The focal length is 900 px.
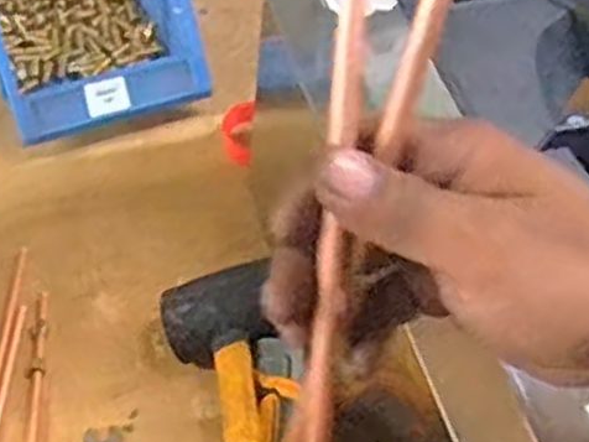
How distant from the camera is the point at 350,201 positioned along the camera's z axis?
27.7cm

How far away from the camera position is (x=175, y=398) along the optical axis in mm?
693

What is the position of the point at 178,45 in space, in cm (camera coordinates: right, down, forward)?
(-11.6, -17.2, 89.8)

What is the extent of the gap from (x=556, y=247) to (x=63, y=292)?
0.547 m

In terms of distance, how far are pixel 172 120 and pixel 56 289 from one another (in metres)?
0.226

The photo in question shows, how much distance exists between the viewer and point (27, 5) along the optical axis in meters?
0.965

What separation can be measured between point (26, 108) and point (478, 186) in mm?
620

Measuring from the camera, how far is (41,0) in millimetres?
972

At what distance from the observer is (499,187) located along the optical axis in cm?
28.1

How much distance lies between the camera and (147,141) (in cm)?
86.8

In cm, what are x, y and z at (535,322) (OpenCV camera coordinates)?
(6.9, 3.1, 27.6)

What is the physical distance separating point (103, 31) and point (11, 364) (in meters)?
0.414

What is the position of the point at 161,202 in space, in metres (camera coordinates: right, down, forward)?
(-0.125, -0.017, 0.833)

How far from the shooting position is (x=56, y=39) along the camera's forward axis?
37.24 inches

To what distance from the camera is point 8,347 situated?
27.58 inches

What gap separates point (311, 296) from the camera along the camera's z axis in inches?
12.06
